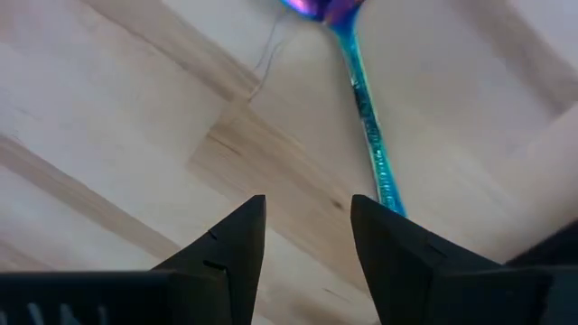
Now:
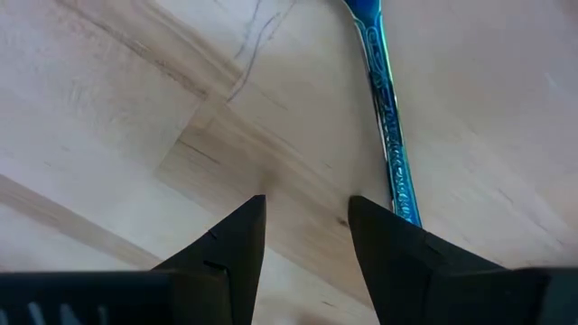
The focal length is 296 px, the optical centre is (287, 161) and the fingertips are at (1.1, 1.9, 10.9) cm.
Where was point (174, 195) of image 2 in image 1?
[201, 184]
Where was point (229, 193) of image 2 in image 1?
[247, 182]
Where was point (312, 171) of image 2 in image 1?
[311, 160]
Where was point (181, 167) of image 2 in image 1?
[209, 158]
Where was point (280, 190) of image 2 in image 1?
[286, 178]
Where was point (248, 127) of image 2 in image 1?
[263, 123]
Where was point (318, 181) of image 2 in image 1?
[318, 168]
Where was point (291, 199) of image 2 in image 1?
[295, 186]
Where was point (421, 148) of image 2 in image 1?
[393, 140]
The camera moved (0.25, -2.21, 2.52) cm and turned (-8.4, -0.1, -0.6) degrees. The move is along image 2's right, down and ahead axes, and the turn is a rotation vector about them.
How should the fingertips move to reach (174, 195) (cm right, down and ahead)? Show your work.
Same point in image 1: (201, 184)
Lens distortion: small
With the camera's turn undone = (201, 184) rotated by (8.4, 0.1, 0.6) degrees = (202, 140)
Shift in y = 140 - 195 = -55 px
Pixels from centre = 140 - 161 = -21 px
Depth = (focal length × move down - pixels from centre × move ahead) / shift = (296 × (-2.21) - (-21) × 2.52) / (-55) = (-654.16 - (-52.92)) / (-55) = -601.24 / (-55) = 10.9 cm
Right of the camera = (x - centre x) × depth / focal length = (174 - 287) × 10.9 / 296 = -4.2 cm
Down from the camera = (y - centre y) × depth / focal length = (195 - 161) × 10.9 / 296 = 1.3 cm
From the fingertips = (right, down, depth) - fingertips = (-4.2, 1.3, 10.9) - (1.1, 1.9, 10.9) = (-5.3, -0.6, 0.0) cm
Would the fingertips close on that exact spot? no
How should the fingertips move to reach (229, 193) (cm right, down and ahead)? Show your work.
Same point in image 1: (247, 182)
Lens distortion: small
With the camera's turn undone = (247, 182) rotated by (8.4, 0.1, 0.6) degrees = (248, 138)
Shift in y = 138 - 193 = -55 px
Pixels from centre = 138 - 161 = -23 px
Depth = (focal length × move down - pixels from centre × move ahead) / shift = (296 × (-2.21) - (-23) × 2.52) / (-55) = (-654.16 - (-57.96)) / (-55) = -596.2 / (-55) = 10.8 cm
Right of the camera = (x - centre x) × depth / focal length = (229 - 287) × 10.8 / 296 = -2.1 cm
Down from the camera = (y - centre y) × depth / focal length = (193 - 161) × 10.8 / 296 = 1.2 cm
From the fingertips = (right, down, depth) - fingertips = (-2.1, 1.2, 10.8) - (1.1, 1.9, 10.9) = (-3.2, -0.7, -0.1) cm
Would the fingertips close on that exact spot? maybe
